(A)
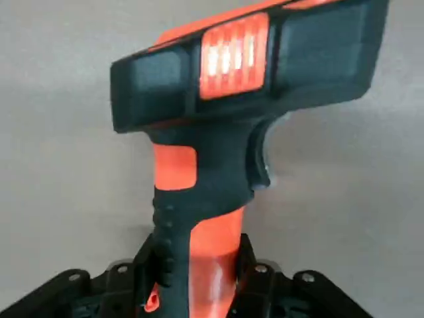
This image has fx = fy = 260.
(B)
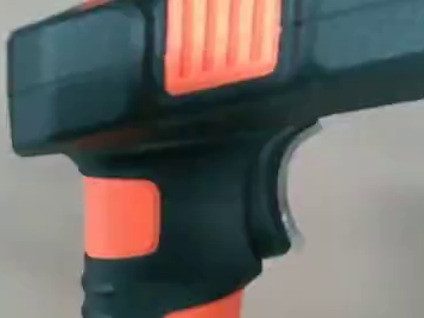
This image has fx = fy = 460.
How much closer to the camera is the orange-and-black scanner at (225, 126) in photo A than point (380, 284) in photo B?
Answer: 317mm
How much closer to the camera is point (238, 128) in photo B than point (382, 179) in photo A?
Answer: 61mm
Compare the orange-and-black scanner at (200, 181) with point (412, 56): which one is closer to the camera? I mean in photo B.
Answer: point (412, 56)
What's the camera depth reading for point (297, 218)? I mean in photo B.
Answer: 438mm
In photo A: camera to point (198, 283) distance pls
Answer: 122mm
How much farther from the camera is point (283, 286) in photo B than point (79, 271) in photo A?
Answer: 336mm
